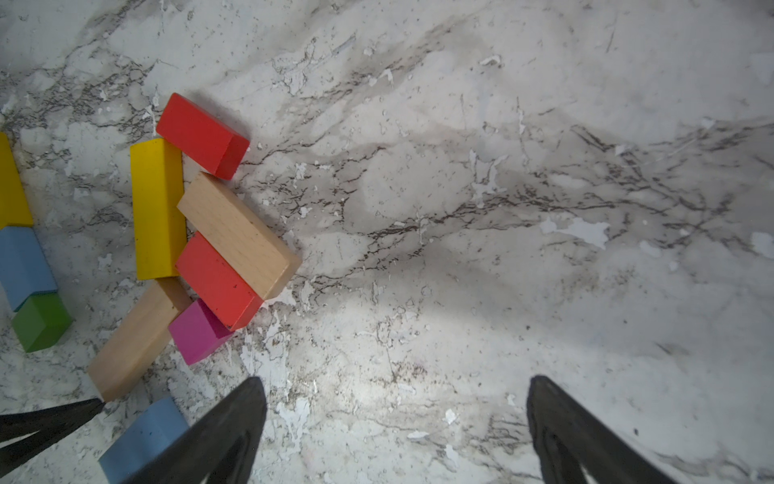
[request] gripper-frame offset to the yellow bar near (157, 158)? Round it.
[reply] 6 in to the left, 2 in up, 5 in forward
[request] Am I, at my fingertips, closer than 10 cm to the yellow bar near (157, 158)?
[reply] no
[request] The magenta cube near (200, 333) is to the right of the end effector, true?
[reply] no
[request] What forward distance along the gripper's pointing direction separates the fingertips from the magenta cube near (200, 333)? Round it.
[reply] around 3 in
